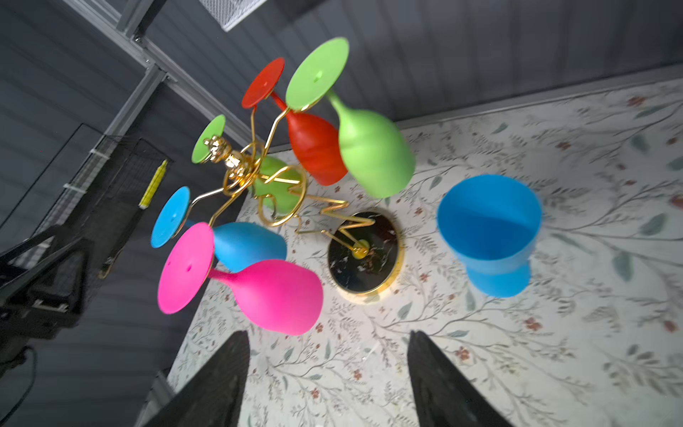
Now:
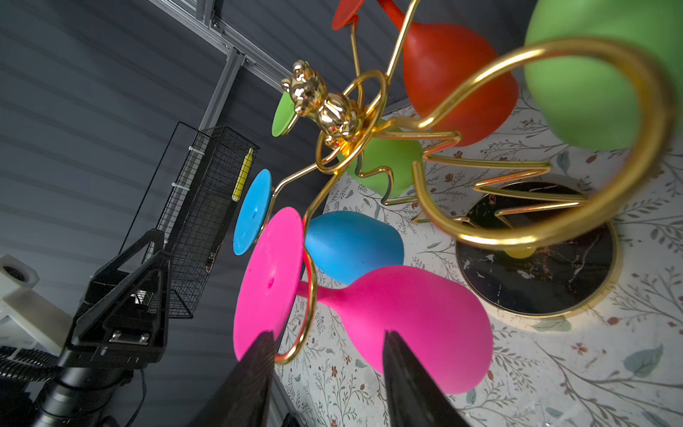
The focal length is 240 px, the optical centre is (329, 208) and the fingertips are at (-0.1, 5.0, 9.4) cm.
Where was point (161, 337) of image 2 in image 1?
[79, 306]
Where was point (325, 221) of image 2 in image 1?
[228, 227]
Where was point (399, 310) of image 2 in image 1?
[270, 286]
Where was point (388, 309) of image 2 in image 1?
[264, 286]
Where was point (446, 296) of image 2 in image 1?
[299, 277]
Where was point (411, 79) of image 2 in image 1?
[294, 142]
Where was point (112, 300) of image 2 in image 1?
[36, 273]
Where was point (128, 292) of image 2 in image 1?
[51, 268]
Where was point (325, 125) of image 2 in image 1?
[229, 168]
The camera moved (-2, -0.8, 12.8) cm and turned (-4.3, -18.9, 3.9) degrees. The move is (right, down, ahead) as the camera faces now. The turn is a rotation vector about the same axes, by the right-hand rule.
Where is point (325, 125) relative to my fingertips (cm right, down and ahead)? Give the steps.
Match in image 1: (229, 168)
Lens distortion: small
With the camera's turn undone = (229, 168) rotated by (4.3, 18.9, -3.9) degrees = (310, 157)
Disparity in y = 157 - 125 = 32 px
Pixels from centre = 157 - 208 = -51 px
Depth = (focal length * move down - pixels from centre * move ahead) / disparity = (240 * (-0.8) - (-51) * 12.8) / 32 = (-192 - (-652.8)) / 32 = 460.8 / 32 = 14.4 cm
Right of the camera: about -0.2 cm
Down from the camera: about -4.6 cm
From the fingertips = (right, down, depth) - fingertips = (-0.2, -4.6, 14.4) - (-0.1, 5.0, 9.4) = (-0.1, -9.6, 5.0) cm
Between the fingers? no
